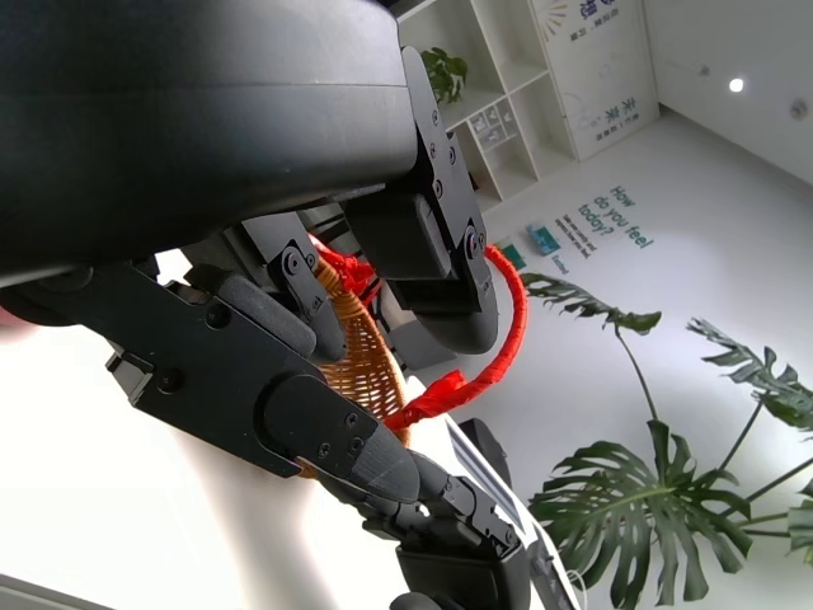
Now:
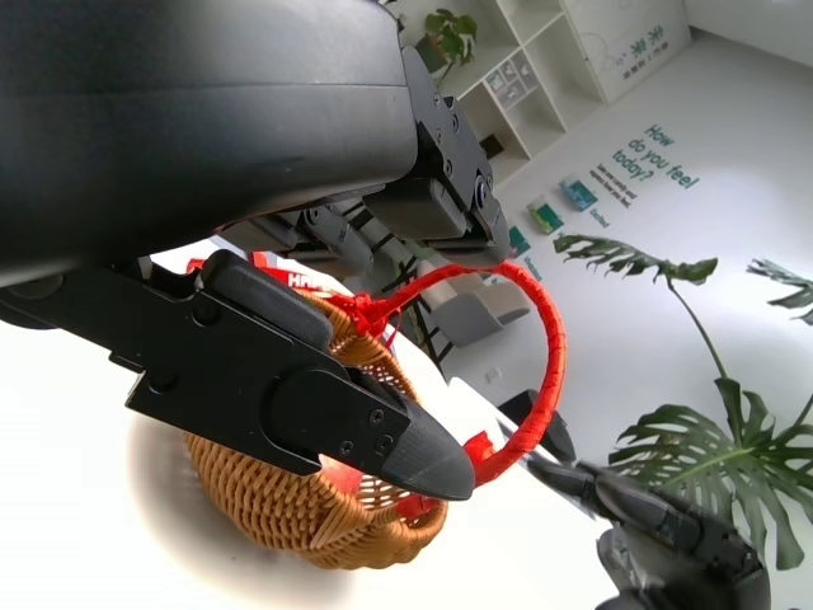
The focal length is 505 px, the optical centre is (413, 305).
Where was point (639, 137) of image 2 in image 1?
[604, 195]
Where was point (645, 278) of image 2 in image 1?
[596, 323]
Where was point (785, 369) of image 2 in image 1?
[712, 425]
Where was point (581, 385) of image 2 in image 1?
[524, 421]
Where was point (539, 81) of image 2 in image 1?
[519, 130]
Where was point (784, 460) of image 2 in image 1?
[700, 501]
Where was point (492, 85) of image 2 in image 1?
[475, 126]
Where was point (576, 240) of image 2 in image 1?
[536, 279]
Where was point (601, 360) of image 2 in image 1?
[546, 398]
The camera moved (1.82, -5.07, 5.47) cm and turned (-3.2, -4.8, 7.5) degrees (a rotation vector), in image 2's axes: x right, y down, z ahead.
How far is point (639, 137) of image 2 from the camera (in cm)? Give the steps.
In image 1: (604, 195)
Lens distortion: small
Corrected for the turn = (604, 195) rotated by (3.2, 4.8, -7.5) degrees = (638, 132)
Disparity in y = 132 − 137 = -5 px, too small to triangulate
Depth by eye ≈ 358.2 cm
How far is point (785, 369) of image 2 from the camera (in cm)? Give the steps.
In image 1: (712, 425)
Lens distortion: small
Corrected for the turn = (712, 425) rotated by (3.2, 4.8, -7.5) degrees = (781, 357)
Disparity in y = 357 − 369 = -12 px
Pixels from centre = 357 − 305 = 52 px
Depth = (focal length × move down − pixels from centre × move ahead) / disparity = (505 × (-5.07) − 52 × 5.47) / (-12) = (-2560.35 − 284.44) / (-12) = -2844.79 / (-12) = 237.1 cm
